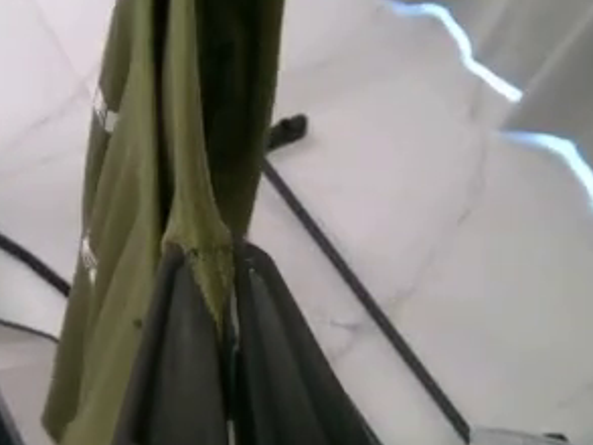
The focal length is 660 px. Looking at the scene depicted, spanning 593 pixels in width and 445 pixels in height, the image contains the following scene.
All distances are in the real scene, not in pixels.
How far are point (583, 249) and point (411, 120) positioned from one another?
41.1 cm

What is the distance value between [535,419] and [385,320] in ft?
0.95

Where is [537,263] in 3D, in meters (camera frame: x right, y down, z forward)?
(0.437, 0.081, 1.339)

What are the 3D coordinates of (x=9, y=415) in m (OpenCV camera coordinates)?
(-0.334, 0.226, 0.708)

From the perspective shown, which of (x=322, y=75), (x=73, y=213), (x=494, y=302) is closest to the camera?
(x=73, y=213)

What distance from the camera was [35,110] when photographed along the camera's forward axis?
122.9cm

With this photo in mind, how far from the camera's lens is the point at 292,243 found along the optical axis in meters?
1.22

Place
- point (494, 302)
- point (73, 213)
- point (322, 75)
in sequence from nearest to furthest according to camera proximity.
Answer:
point (73, 213) → point (494, 302) → point (322, 75)

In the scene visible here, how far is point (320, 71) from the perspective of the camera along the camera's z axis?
4.818 feet

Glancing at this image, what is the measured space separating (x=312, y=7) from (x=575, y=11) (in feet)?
1.72

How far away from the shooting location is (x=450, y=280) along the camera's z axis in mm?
1270

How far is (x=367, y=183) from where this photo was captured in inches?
52.82

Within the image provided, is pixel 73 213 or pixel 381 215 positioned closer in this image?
pixel 73 213

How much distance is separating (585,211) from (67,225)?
101.2 centimetres

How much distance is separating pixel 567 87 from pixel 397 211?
1.307 ft

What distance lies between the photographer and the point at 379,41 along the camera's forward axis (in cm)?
156.0

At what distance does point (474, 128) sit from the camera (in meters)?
1.49

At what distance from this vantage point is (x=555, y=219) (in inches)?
55.44

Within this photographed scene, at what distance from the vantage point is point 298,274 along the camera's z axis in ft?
3.91

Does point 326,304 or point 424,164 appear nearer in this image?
point 326,304

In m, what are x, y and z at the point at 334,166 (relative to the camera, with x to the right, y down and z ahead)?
(0.067, -0.107, 1.341)

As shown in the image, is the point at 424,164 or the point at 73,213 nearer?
the point at 73,213

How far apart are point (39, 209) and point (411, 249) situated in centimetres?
68.6
